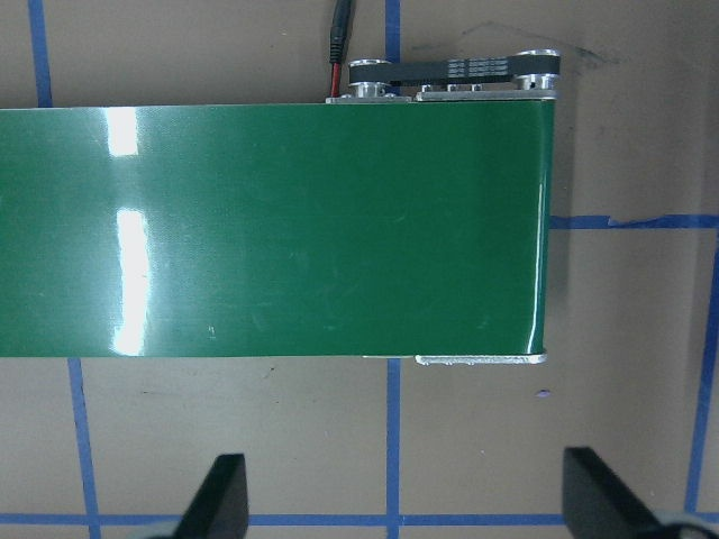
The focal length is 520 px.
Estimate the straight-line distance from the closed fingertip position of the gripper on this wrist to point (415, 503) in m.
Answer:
0.286

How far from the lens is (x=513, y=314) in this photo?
0.314m

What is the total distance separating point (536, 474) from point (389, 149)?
0.282 metres

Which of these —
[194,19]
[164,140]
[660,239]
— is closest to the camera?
[164,140]

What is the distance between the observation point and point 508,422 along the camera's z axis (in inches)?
15.74

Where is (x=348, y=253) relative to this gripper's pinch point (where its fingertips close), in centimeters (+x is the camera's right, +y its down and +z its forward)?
(-2.1, -6.8, 15.0)

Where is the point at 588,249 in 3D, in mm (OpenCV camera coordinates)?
(160, -12, 374)

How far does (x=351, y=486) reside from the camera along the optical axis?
1.346ft

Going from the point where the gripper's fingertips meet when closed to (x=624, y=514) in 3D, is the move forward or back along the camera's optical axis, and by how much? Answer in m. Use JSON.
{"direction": "back", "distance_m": 0.049}

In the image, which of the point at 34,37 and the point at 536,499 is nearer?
the point at 34,37

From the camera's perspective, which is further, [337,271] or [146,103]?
[146,103]

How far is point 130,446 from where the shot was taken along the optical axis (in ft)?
1.327

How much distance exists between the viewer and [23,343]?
31.8cm

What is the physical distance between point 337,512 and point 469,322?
0.209m

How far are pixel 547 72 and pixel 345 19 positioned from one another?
0.449 ft

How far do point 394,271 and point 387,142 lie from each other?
76 millimetres

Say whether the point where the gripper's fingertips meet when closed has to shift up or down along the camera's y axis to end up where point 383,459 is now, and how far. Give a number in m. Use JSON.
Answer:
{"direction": "down", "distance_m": 0.091}

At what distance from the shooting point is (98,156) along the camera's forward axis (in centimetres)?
30.1

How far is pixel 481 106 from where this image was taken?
0.292 metres

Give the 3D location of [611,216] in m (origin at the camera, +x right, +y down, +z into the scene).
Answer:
(0.175, -0.036, 0.369)

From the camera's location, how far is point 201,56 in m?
0.350

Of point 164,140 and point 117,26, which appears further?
point 117,26

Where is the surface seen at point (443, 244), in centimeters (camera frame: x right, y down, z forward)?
(4.6, -1.3, 30.8)

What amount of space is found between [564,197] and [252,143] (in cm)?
21.8

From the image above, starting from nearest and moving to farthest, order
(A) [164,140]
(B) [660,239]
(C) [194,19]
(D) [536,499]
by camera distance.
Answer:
(A) [164,140] → (C) [194,19] → (B) [660,239] → (D) [536,499]

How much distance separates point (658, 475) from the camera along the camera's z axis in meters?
0.407

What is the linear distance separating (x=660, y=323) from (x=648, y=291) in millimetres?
27
